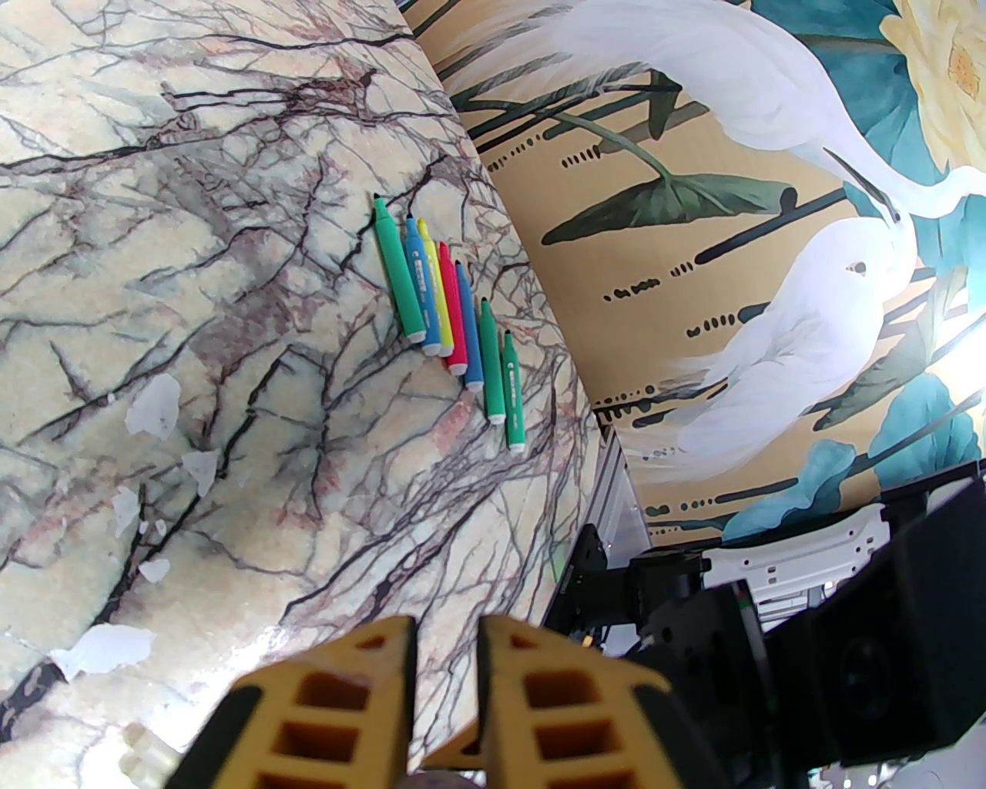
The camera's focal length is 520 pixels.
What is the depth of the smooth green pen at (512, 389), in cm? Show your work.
True size: about 12.1 cm
Edge pixels: (508, 330), (517, 453)
Apparent size = sqrt((517 - 508)^2 + (453 - 330)^2) = 123 px
Distance = focal length * true size / apparent size = 520 * 12.1 / 123 = 51.2 cm
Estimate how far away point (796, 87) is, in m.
0.442
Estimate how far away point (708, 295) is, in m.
0.614
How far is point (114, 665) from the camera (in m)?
0.152
